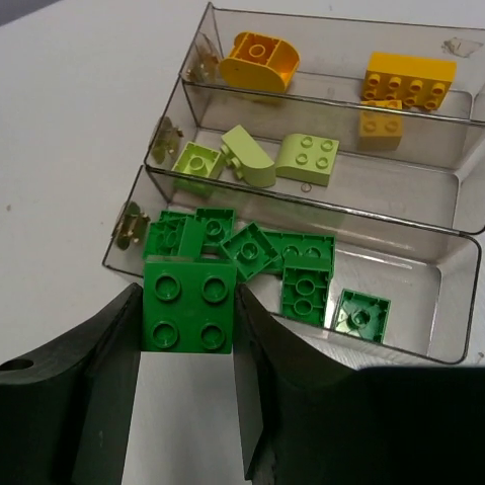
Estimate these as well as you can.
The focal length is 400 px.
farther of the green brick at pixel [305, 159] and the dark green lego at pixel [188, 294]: The green brick.
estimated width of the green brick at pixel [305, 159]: 5 cm.
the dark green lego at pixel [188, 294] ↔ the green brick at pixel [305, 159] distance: 22 cm.
